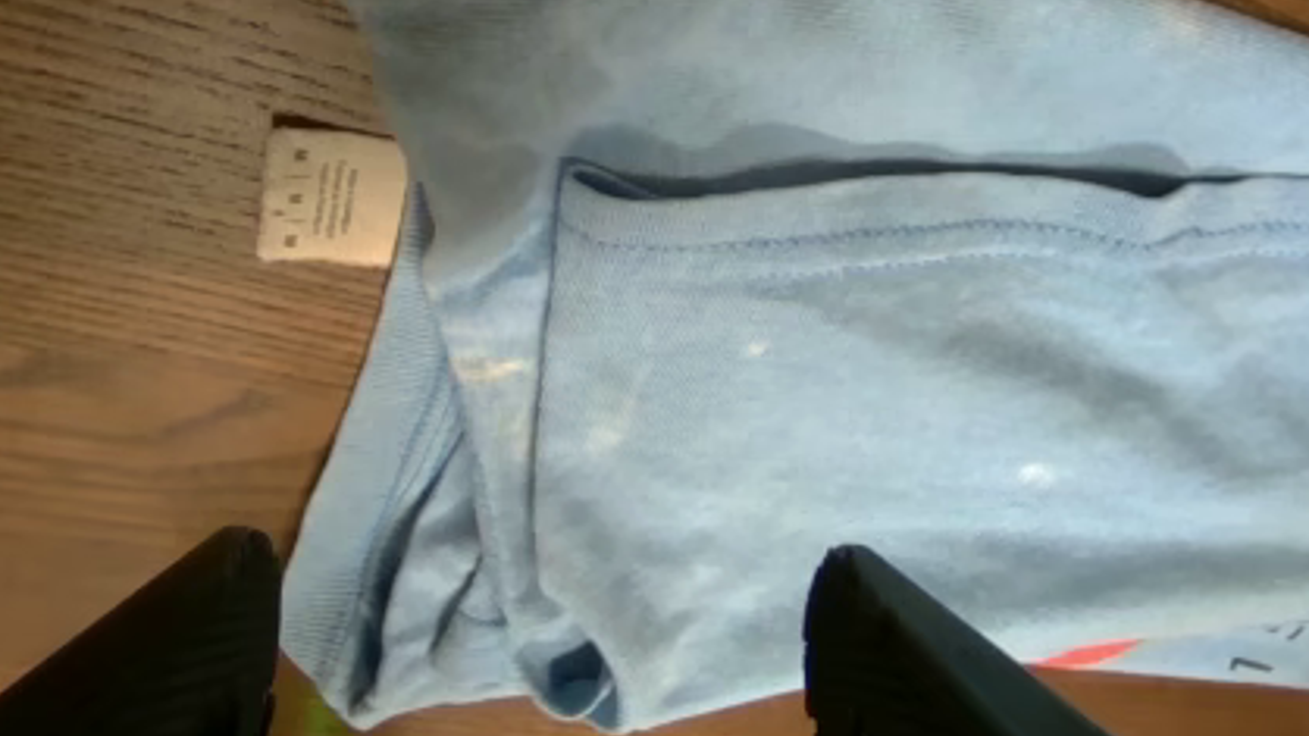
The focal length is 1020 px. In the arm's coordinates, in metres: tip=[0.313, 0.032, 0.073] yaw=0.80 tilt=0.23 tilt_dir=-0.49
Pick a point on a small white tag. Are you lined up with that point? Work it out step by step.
Small white tag: pixel (336, 173)
Where the gripper would land: (515, 132)
Error right in the picture ~ -0.029 m
Error up in the picture ~ -0.012 m
Picture right, in the arm's axes = (cos(yaw), sin(yaw)) = (cos(0.80), sin(0.80)) = (0.697, 0.717)
Picture up, in the arm's axes = (-sin(yaw), cos(yaw)) = (-0.717, 0.697)
Move = error right * picture right + error up * picture up = -0.029 * (0.697, 0.717) + (-0.012) * (-0.717, 0.697) = (-0.012, -0.029) m
Target = tip + move = (0.313, 0.032) + (-0.012, -0.029) = (0.301, 0.003) m
Distance to move = sqrt((-0.012)**2 + (-0.029)**2) = 0.031 m
Lined up (within 0.02 m)? 0.031 >= 0.02, so no
